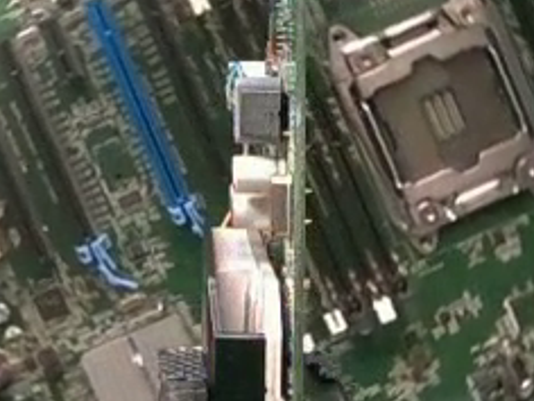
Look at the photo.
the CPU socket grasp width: 7.7 cm.
